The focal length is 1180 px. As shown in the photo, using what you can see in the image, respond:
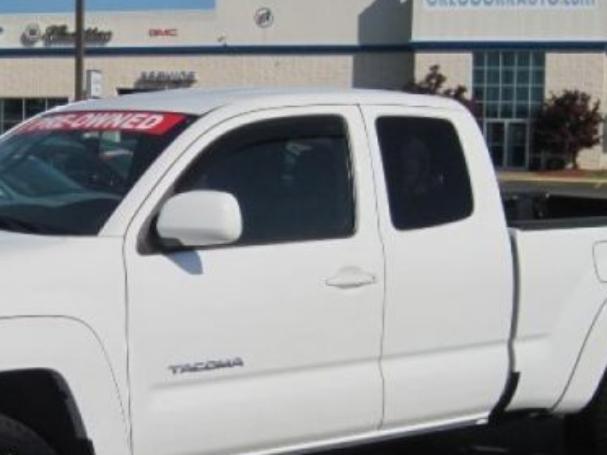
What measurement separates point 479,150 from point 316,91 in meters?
0.80

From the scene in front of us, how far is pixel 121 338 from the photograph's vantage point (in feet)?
13.1

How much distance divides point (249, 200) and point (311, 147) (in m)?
0.40

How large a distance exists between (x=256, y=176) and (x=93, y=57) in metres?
53.0

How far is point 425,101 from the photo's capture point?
5.16m

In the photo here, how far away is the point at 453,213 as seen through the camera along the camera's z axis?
5011mm

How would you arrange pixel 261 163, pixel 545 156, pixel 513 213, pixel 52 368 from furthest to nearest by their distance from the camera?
pixel 545 156, pixel 513 213, pixel 261 163, pixel 52 368

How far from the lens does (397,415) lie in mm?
4748

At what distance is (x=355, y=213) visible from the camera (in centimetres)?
468

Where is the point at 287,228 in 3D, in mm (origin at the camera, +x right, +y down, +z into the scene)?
(-64, 3, 4529)

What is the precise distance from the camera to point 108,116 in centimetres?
483

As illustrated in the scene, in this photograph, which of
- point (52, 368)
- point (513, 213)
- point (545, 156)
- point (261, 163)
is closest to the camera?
point (52, 368)

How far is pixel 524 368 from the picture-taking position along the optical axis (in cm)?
514

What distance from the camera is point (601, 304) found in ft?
17.8

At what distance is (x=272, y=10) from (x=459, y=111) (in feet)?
162

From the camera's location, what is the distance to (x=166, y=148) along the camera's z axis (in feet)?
14.4

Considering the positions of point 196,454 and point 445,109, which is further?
point 445,109

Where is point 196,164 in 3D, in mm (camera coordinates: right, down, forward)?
(-402, -235, 4400)

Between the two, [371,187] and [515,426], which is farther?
[515,426]

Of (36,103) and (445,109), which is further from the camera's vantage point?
(36,103)

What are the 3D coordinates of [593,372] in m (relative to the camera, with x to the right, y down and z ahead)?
(1.29, 0.66, 5.44)

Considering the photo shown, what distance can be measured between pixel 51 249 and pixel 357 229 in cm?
127

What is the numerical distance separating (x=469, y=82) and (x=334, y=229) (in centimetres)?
4886
